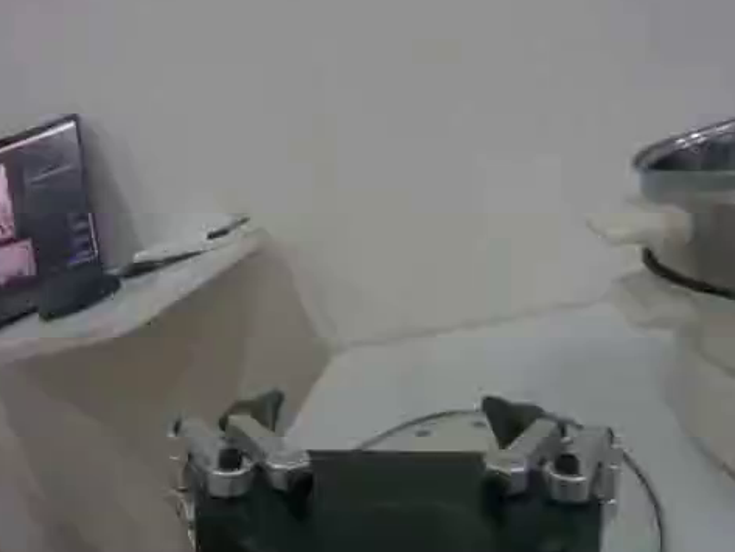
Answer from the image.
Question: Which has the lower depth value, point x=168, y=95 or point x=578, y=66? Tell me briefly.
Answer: Should be point x=578, y=66.

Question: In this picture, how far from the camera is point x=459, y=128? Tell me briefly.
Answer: 67.4 cm from the camera.

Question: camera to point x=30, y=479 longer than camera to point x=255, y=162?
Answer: yes

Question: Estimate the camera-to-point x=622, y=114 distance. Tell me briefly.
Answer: 62.4 cm.

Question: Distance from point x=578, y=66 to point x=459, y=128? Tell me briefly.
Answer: Just about 15.7 cm.

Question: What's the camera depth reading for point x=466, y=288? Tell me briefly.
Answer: The depth is 74.2 cm.

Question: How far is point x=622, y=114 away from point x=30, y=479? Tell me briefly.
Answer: Just about 113.1 cm.

